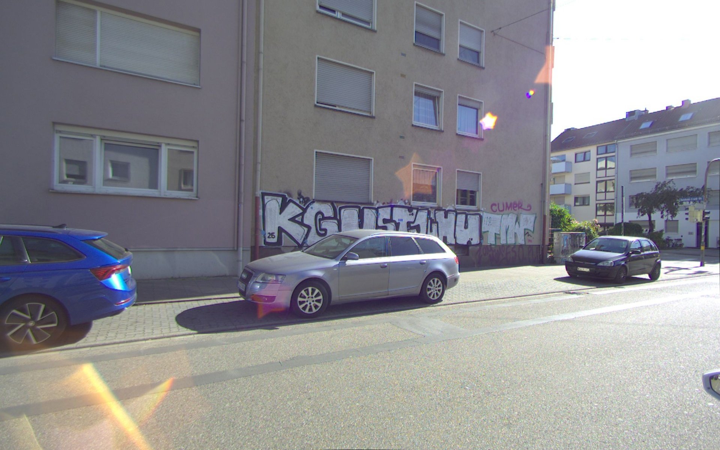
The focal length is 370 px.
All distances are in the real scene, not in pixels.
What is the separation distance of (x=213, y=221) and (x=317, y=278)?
14.5 ft

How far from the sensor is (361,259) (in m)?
6.92

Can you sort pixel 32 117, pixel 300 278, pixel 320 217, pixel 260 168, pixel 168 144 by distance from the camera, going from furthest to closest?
pixel 320 217 > pixel 260 168 > pixel 168 144 > pixel 32 117 > pixel 300 278

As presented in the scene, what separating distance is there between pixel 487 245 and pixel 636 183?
38077 mm

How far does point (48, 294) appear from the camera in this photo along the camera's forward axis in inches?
182

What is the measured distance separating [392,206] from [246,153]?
5063 millimetres

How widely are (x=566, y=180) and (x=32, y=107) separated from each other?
54.1m

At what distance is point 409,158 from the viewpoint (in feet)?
42.6

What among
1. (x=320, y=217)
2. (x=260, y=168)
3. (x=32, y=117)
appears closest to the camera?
(x=32, y=117)

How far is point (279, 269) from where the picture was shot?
6185 mm

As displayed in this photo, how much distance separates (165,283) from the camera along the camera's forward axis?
8.40m

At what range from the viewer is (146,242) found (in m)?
8.94

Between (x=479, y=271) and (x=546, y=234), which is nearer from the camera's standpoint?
(x=479, y=271)

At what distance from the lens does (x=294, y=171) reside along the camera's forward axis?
10.8 metres

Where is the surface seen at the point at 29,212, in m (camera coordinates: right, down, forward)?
(-7.07, -0.32, 7.83)

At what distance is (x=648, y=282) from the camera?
36.9 ft

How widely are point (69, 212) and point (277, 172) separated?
487cm

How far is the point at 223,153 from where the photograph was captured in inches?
385

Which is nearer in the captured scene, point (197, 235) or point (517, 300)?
point (517, 300)

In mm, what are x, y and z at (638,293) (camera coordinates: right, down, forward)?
(6876, 1572, 9202)

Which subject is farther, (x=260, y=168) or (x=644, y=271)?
(x=644, y=271)

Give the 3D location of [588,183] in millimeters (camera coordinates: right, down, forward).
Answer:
(28720, -5403, 47005)

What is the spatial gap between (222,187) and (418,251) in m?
5.54
